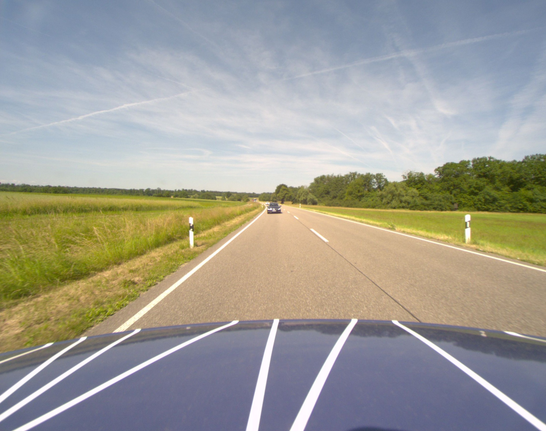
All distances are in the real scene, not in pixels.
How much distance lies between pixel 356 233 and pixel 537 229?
98.2 feet

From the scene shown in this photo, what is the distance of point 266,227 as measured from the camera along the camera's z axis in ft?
49.3

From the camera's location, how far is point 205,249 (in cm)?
829

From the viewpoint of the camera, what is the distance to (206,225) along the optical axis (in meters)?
14.4

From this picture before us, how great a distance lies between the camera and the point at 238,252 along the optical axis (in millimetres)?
7955

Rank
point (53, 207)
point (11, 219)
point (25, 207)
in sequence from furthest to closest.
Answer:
point (53, 207)
point (25, 207)
point (11, 219)

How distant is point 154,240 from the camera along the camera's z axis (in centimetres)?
882

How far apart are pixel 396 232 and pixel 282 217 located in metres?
12.2

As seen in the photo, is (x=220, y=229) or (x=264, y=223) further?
(x=264, y=223)

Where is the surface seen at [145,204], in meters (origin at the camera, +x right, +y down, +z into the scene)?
(-12.82, -1.11, 23.58)

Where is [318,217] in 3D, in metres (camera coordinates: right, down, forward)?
(4.49, 0.20, 22.52)

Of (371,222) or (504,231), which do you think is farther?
(504,231)

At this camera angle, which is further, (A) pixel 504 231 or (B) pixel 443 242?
(A) pixel 504 231

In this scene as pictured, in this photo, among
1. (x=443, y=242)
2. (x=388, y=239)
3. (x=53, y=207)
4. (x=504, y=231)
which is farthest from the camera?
(x=504, y=231)

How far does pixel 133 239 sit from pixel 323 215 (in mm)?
20779

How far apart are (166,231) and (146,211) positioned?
16.0m

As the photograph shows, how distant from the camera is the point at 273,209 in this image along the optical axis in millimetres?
30296

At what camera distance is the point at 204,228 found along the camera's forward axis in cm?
1404

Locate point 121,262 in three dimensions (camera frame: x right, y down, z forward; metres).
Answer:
(-4.30, 1.34, 6.75)

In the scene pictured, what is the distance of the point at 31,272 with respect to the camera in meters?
4.57

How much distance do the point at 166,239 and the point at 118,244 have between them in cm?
188

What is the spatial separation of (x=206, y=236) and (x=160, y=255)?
4.22 m

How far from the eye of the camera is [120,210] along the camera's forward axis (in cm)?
2028
